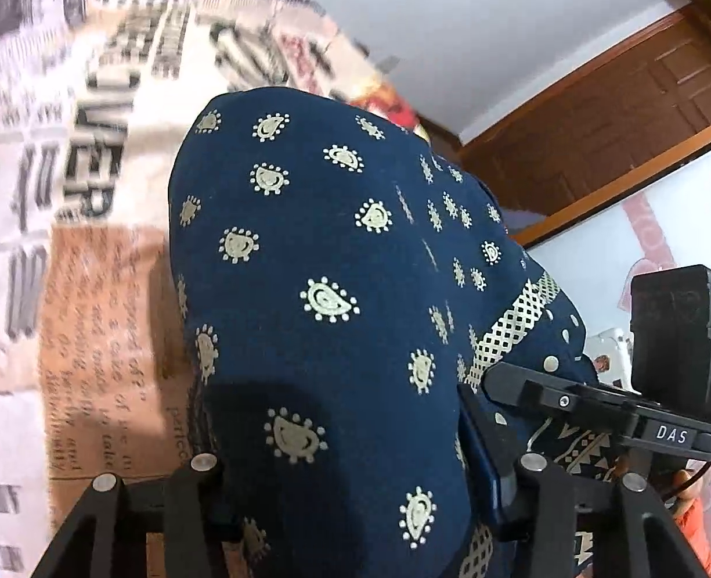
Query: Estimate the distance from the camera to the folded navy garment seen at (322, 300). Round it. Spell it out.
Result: Nine centimetres
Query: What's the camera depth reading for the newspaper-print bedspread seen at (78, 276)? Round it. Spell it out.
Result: Seventeen centimetres
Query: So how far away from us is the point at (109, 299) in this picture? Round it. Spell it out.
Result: Seventeen centimetres
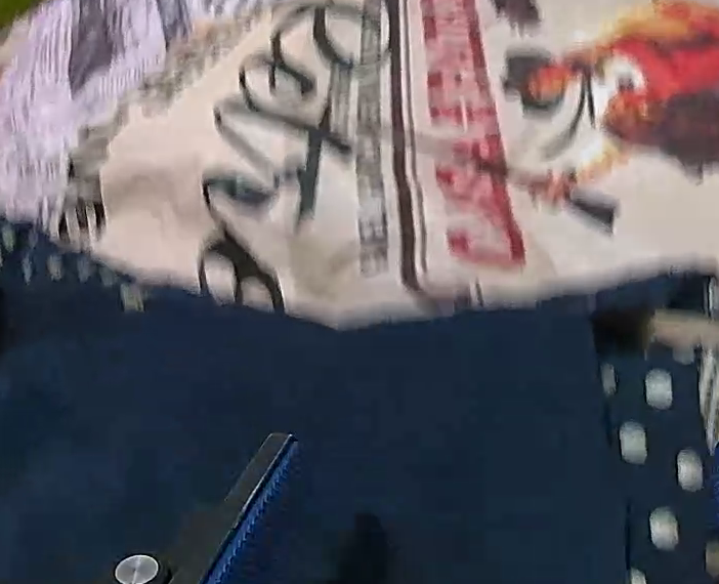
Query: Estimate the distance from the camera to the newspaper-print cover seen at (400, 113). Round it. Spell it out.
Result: Thirty-four centimetres
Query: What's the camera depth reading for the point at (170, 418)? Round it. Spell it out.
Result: Seventeen centimetres
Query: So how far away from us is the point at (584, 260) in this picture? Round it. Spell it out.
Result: Twenty-seven centimetres
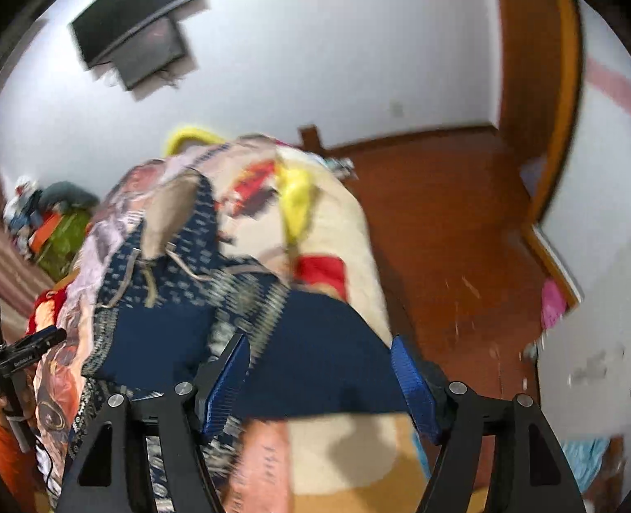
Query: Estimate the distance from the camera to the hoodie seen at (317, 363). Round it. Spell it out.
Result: Twenty-two centimetres
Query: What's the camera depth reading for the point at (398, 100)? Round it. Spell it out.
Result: One hundred thirty-one centimetres
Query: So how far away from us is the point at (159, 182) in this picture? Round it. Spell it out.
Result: Sixty-three centimetres
